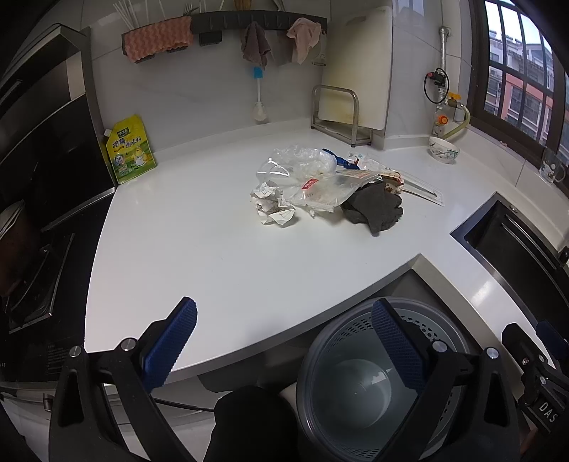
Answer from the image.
From the viewpoint of this photo, the point at x=129, y=273 is 25 centimetres away.
The point at x=339, y=76 and the point at x=387, y=375 are 79 centimetres apart.
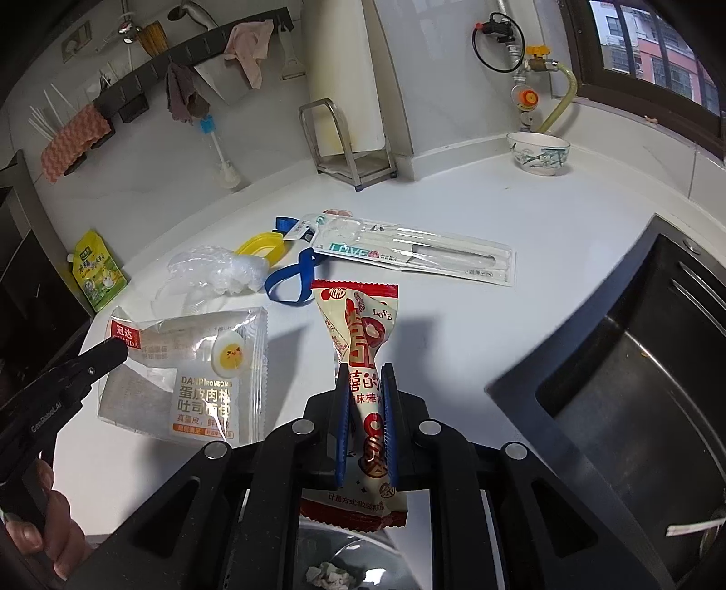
From the viewpoint of this photo, the point at x=358, y=313 is 13 centimetres away.
The point at x=371, y=419 and the point at x=357, y=155 are 41 centimetres apart.
